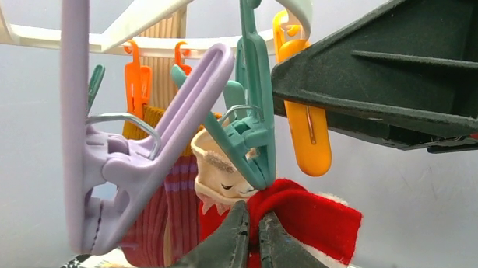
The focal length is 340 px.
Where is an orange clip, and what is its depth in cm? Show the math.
Location: (138, 72)
Endpoints: (125, 80), (152, 78)
Span in the image = √((152 - 125)² + (80 - 78)²) = 27 px
Physical span ≈ 2.5 cm
Depth = focal length × physical span / span in the image = 340 × 2.5 / 27 = 31.5 cm
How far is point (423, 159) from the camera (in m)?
0.57
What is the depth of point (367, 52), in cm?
13.2
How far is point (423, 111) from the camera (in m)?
0.12
